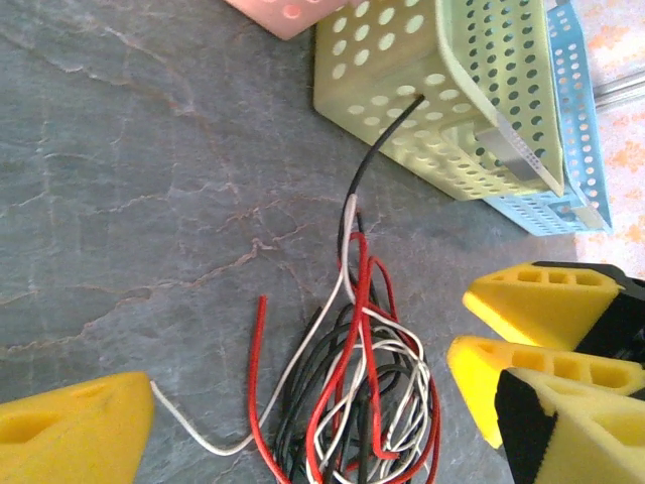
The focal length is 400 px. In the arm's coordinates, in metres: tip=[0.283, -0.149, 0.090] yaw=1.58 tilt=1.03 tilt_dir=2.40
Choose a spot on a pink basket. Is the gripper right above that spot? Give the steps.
Pink basket: at (285, 19)
Going straight down, the gripper lands at: (162, 370)
Offset right in the picture ~ 0.041 m
Offset up in the picture ~ 0.168 m
Picture right, in the arm's axes = (cos(yaw), sin(yaw)) = (cos(1.58), sin(1.58)) = (-0.009, 1.000)
Picture up, in the arm's axes = (-sin(yaw), cos(yaw)) = (-1.000, -0.009)
Move = offset right * picture right + offset up * picture up = 0.041 * (-0.009, 1.000) + 0.168 * (-1.000, -0.009) = (-0.168, 0.039) m
New position = tip + move = (0.283, -0.149) + (-0.168, 0.039) = (0.115, -0.110) m
Distance to move = sqrt((-0.168)**2 + 0.039**2) = 0.172 m
Lined up (within 0.02 m)? 0.172 >= 0.02, so no
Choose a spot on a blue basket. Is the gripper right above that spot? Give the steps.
Blue basket: at (547, 214)
Going straight down, the gripper lands at: (162, 370)
Offset right in the picture ~ 0.376 m
Offset up in the picture ~ 0.131 m
Picture right, in the arm's axes = (cos(yaw), sin(yaw)) = (cos(1.58), sin(1.58)) = (-0.009, 1.000)
Picture up, in the arm's axes = (-sin(yaw), cos(yaw)) = (-1.000, -0.009)
Move = offset right * picture right + offset up * picture up = 0.376 * (-0.009, 1.000) + 0.131 * (-1.000, -0.009) = (-0.134, 0.375) m
New position = tip + move = (0.283, -0.149) + (-0.134, 0.375) = (0.149, 0.226) m
Distance to move = sqrt((-0.134)**2 + 0.375**2) = 0.398 m
Lined up (within 0.02 m)? 0.398 >= 0.02, so no
